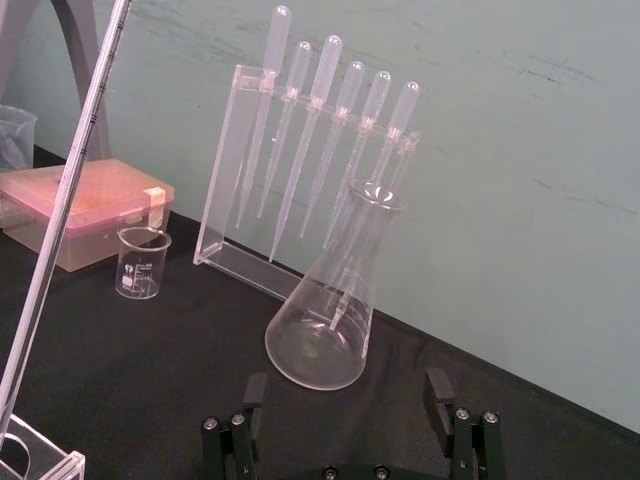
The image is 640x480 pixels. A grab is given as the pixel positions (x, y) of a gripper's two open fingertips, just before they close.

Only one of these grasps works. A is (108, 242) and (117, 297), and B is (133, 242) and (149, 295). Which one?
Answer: B

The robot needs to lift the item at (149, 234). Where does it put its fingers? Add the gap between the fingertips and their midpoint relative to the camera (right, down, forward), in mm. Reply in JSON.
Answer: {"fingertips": [[100, 263], [179, 270]], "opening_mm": 61, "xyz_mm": [-152, 17, 327]}

